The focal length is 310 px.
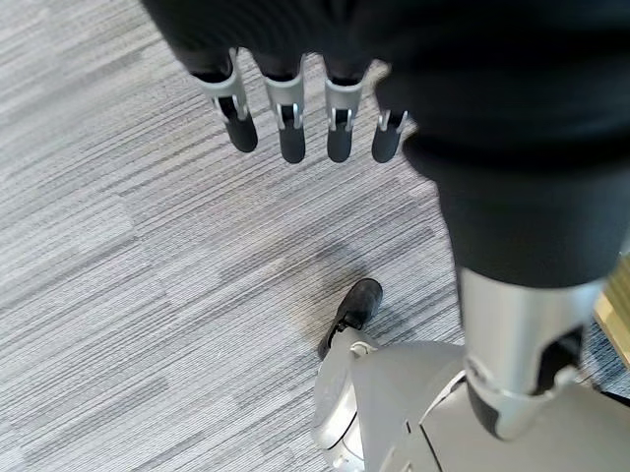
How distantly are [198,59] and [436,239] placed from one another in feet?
2.097

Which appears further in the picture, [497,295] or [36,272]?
[36,272]

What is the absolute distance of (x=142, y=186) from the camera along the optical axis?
0.621 metres

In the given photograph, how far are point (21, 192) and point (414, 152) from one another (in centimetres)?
82.7

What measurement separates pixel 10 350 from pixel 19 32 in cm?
65.1

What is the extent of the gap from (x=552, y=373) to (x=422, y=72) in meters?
0.077

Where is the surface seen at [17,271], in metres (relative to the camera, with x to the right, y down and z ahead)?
(-0.602, 0.037, 0.605)

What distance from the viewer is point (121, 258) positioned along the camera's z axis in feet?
2.038

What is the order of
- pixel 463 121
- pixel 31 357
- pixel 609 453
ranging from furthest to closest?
1. pixel 31 357
2. pixel 609 453
3. pixel 463 121

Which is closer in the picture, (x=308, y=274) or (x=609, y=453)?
(x=609, y=453)

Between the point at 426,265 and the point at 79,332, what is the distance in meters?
0.721

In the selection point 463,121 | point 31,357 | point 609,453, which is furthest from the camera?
point 31,357

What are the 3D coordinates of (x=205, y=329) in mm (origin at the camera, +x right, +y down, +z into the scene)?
(-236, 156, 624)

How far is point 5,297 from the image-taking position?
1.980ft

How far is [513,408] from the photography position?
9.0 cm

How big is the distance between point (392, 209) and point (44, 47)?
2.606 feet

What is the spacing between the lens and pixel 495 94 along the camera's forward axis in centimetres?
4.7

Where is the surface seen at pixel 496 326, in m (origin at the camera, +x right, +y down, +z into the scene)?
(0.041, 0.017, 0.073)

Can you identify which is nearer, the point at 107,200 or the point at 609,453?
the point at 609,453

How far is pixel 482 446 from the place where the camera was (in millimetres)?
115

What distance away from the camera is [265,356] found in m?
0.621

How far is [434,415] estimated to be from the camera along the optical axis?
5.79 inches

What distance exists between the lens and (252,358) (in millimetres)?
620
